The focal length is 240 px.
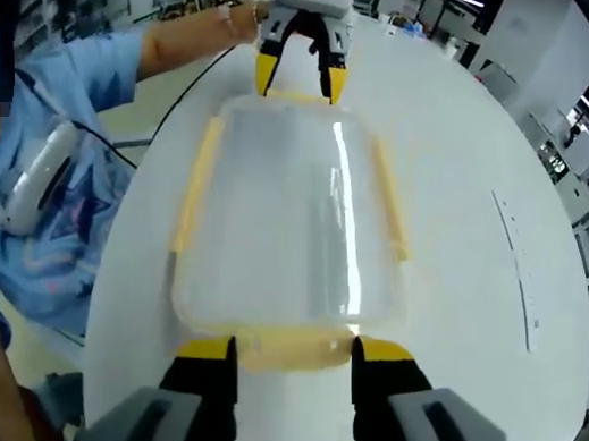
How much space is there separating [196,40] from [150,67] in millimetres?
92

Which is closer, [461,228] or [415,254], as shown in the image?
[415,254]

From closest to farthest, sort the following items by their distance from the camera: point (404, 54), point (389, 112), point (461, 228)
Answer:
point (461, 228)
point (389, 112)
point (404, 54)

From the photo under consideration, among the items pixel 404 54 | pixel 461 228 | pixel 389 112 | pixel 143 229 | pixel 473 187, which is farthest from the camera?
pixel 404 54

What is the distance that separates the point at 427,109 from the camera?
43.4 centimetres

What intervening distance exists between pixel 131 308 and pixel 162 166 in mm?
168

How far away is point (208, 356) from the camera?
0.260 ft

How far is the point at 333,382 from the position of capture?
0.164 m

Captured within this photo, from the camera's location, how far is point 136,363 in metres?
0.144

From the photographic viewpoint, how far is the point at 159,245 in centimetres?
20.3

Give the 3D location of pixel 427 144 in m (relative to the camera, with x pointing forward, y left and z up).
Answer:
(0.353, -0.228, 0.135)

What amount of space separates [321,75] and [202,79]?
10.26 inches

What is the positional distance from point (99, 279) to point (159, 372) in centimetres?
11.0

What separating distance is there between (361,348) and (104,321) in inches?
8.63

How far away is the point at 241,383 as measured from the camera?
0.507 ft

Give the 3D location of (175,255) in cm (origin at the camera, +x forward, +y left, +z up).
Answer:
(20.1, 11.1, -3.1)

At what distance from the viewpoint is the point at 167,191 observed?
23.5cm

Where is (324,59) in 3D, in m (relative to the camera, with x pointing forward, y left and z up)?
(0.225, -0.033, 0.183)

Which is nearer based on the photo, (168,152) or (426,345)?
(426,345)

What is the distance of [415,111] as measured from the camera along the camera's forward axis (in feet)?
1.354

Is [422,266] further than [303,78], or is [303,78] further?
[303,78]

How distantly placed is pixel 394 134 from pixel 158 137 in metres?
0.355

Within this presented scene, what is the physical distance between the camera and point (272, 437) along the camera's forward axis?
133mm
